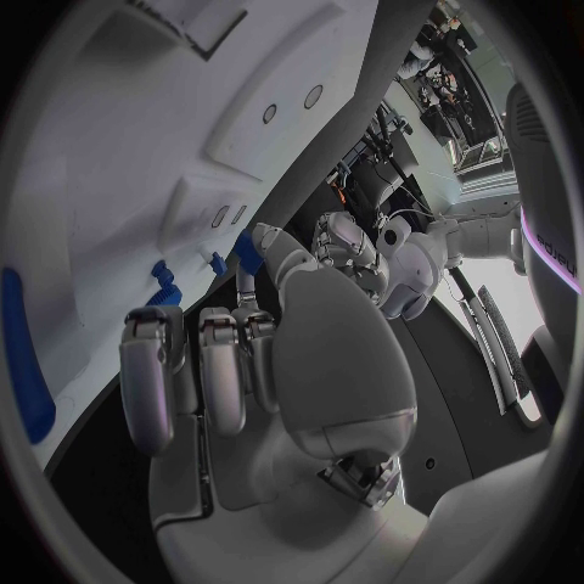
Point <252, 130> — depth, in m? 0.09 metres
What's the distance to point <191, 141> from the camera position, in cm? 6 centimetres
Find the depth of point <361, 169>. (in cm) 135 centimetres
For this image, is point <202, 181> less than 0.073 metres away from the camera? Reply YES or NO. NO
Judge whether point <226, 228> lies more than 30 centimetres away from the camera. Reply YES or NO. NO
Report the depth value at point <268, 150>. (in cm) 12 centimetres
